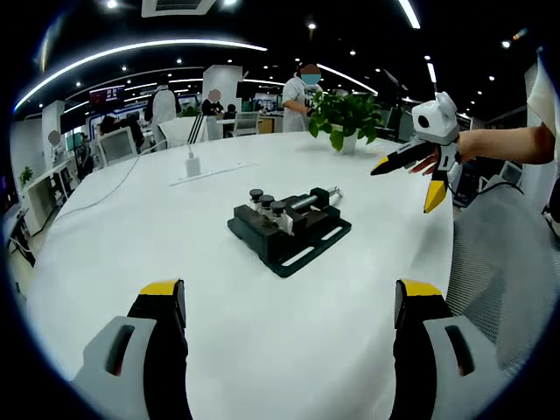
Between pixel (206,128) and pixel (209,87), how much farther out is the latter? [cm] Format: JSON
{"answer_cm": 348.1}
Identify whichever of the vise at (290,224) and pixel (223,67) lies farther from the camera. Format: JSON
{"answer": "pixel (223,67)"}
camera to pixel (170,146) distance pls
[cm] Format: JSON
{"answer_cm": 89.9}
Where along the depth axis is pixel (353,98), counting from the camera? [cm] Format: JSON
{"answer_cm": 67.9}
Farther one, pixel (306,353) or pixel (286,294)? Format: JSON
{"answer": "pixel (286,294)"}
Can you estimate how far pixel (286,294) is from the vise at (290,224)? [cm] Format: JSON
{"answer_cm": 8.2}
